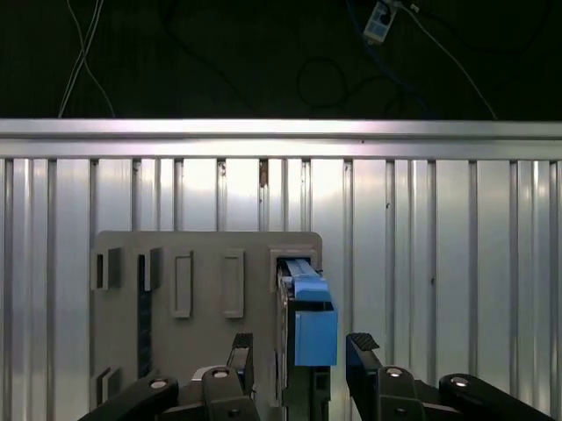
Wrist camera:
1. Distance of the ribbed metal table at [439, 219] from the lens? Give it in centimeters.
Somewhere near 33.1 centimeters.
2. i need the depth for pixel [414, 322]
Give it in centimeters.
About 32.9 centimeters from the camera.
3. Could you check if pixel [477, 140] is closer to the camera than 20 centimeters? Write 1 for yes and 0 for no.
0
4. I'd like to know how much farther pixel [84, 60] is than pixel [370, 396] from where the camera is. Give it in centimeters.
The gap is 105.2 centimeters.
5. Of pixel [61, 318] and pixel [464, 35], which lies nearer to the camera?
It's pixel [61, 318].
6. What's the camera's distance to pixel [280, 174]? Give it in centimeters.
It's about 33.0 centimeters away.
